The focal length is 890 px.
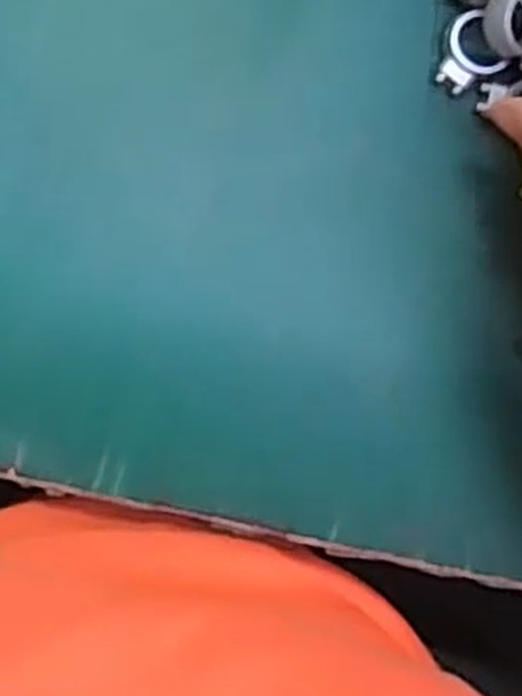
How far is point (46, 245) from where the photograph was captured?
12.62 inches

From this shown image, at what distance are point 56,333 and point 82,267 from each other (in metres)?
0.026

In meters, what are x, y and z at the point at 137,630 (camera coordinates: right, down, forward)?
(-0.033, 0.072, 0.248)

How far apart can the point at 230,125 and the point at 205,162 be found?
0.017 metres

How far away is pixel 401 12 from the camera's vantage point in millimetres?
336

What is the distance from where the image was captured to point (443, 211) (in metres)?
0.340

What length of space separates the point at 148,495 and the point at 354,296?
0.105 m

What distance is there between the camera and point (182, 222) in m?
0.329

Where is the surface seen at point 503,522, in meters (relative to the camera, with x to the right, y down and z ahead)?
(0.086, 0.060, 0.351)

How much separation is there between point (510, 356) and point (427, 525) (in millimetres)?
69

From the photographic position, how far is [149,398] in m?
0.330

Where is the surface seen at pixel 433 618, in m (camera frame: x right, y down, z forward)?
(0.079, 0.123, 0.459)

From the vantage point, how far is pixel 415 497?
13.63 inches

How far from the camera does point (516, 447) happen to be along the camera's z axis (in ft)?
1.154

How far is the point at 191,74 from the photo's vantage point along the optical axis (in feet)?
1.057

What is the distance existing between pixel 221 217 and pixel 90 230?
4.9cm

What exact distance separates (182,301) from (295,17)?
11.7 cm

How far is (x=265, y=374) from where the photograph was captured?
1.111ft
